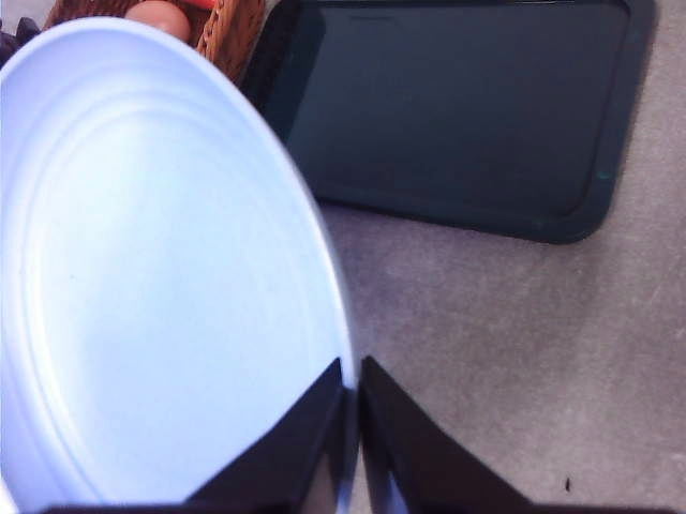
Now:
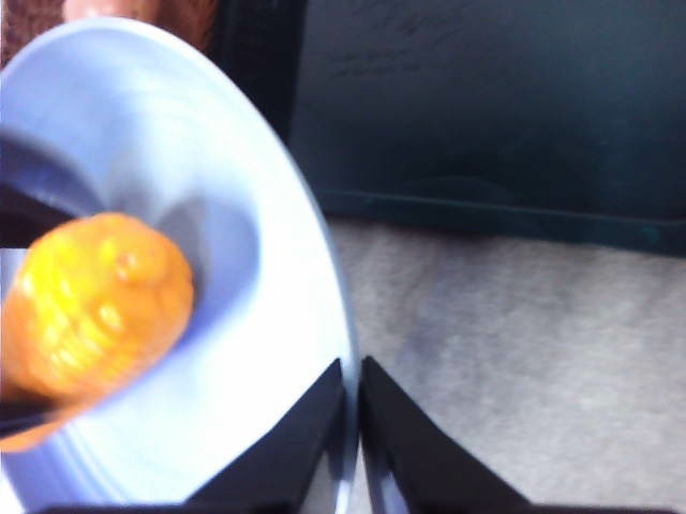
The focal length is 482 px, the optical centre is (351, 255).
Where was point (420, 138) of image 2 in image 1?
[402, 159]
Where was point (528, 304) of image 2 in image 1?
[462, 268]
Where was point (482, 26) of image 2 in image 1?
[452, 100]
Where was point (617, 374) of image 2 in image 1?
[511, 310]
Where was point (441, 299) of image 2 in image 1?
[403, 263]
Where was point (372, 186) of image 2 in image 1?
[363, 186]
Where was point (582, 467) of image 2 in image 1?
[485, 369]
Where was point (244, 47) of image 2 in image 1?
[272, 79]
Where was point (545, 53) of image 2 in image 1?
[488, 122]
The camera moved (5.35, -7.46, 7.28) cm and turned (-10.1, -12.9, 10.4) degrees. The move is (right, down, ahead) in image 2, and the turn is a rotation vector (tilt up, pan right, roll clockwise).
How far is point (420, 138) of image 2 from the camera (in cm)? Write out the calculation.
In image 1: (402, 159)
Lens distortion: small
Corrected for the turn = (402, 159) rotated by (10.1, 12.9, -10.4) degrees = (493, 40)
Shift in y = 40 - 138 = -98 px
Pixels from centre = 40 - 255 = -215 px
Depth = (focal length * move down - pixels from centre * move ahead) / shift = (482 * (-7.46) - (-215) * 7.28) / (-98) = (-3595.72 - (-1565.2)) / (-98) = -2030.52 / (-98) = 20.7 cm
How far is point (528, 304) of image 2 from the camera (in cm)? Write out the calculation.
In image 1: (462, 268)
Lens distortion: small
Corrected for the turn = (462, 268) rotated by (10.1, 12.9, -10.4) degrees = (580, 147)
Shift in y = 147 - 304 = -157 px
Pixels from centre = 147 - 255 = -108 px
Depth = (focal length * move down - pixels from centre * move ahead) / shift = (482 * (-7.46) - (-108) * 7.28) / (-157) = (-3595.72 - (-786.24)) / (-157) = -2809.48 / (-157) = 17.9 cm
